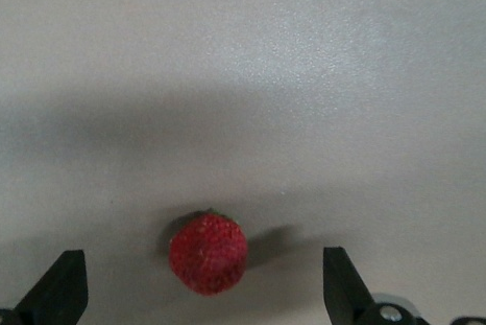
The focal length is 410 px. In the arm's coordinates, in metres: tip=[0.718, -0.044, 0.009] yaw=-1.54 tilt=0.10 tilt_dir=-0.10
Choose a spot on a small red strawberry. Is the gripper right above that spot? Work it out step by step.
Small red strawberry: at (210, 248)
Spot straight below the gripper: (205, 256)
Offset right in the picture ≈ 0.002 m
Offset up in the picture ≈ 0.005 m
Picture right, in the arm's axes = (cos(yaw), sin(yaw)) = (cos(-1.54), sin(-1.54)) = (0.031, -1.000)
Picture up, in the arm's axes = (-sin(yaw), cos(yaw)) = (1.000, 0.031)
Move = offset right * picture right + offset up * picture up = 0.002 * (0.031, -1.000) + 0.005 * (1.000, 0.031) = (0.005, -0.002) m
Goal = tip + move = (0.718, -0.044) + (0.005, -0.002) = (0.723, -0.046) m
Length of the move = sqrt(0.005^2 + (-0.002)^2) = 0.005 m
Lined up (within 0.02 m)? 0.005 < 0.02, so yes
